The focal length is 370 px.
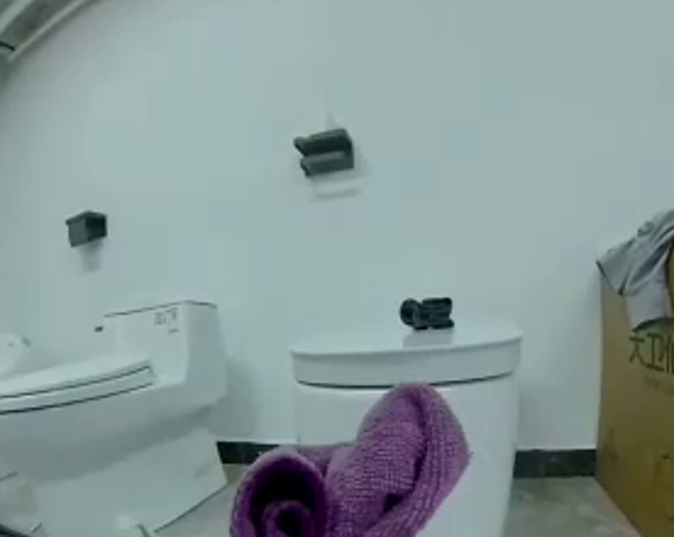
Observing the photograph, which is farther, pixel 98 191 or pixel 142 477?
pixel 98 191

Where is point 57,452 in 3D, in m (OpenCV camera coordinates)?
(-0.599, 0.347, 0.595)

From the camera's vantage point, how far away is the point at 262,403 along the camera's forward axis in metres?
1.233

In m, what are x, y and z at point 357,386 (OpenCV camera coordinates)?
(0.024, 0.131, 0.399)

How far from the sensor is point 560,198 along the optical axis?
3.434 feet

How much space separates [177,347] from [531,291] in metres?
1.038

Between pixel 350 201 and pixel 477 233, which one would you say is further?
pixel 350 201

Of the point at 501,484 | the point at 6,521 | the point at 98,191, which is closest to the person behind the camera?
the point at 501,484

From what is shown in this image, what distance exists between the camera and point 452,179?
45.04 inches

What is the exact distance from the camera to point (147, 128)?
1.525m

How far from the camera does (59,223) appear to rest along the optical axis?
1646 mm

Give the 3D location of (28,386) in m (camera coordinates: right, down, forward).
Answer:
(-0.613, 0.191, 0.576)

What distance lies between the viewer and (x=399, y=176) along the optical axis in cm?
119.3

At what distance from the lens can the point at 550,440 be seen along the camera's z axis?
95.6 cm

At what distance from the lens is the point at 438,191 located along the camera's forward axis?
1.152 meters

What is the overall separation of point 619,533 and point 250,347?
1.231 meters

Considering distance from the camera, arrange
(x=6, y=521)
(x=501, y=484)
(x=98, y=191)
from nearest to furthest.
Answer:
(x=501, y=484) → (x=6, y=521) → (x=98, y=191)

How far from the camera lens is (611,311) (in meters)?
0.882

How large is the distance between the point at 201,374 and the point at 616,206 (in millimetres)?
1315

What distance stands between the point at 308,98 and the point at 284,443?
3.978 ft

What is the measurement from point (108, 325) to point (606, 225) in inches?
61.76

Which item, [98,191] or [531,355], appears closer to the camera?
[531,355]

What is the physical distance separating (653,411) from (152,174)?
1804 mm
